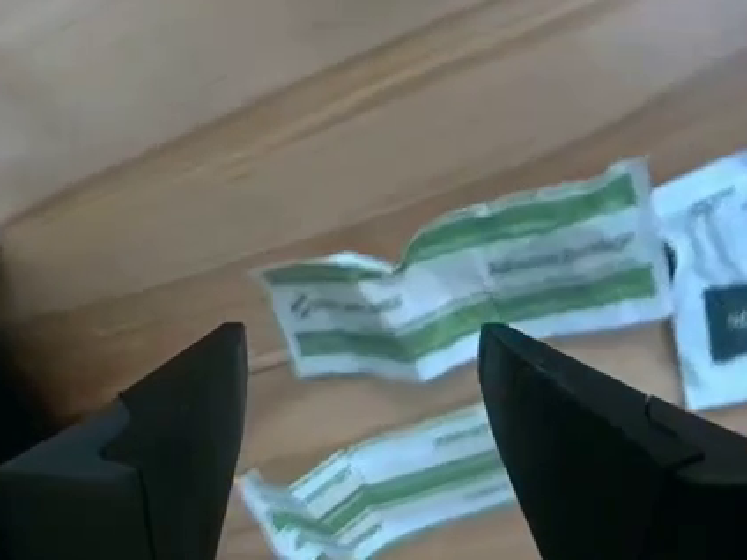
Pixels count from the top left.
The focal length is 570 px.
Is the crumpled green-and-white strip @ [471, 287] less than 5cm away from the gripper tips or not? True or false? true
